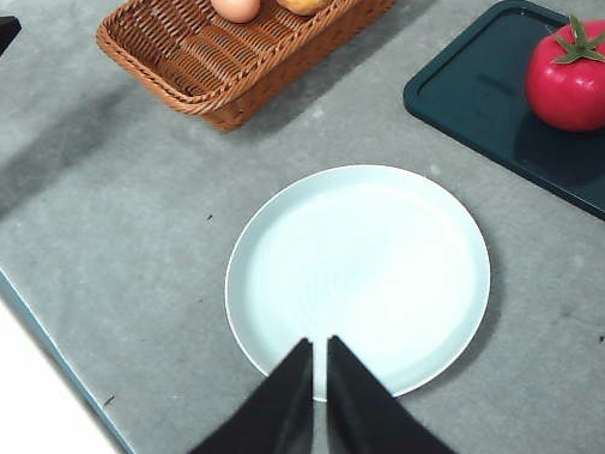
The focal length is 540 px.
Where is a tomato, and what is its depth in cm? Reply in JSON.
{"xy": [584, 73], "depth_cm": 37.3}
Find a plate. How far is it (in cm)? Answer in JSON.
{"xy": [273, 250], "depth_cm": 41.7}
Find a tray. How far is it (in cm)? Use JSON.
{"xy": [488, 101], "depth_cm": 45.5}
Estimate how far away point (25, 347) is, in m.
0.424
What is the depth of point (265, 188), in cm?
45.8
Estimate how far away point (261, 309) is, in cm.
39.2
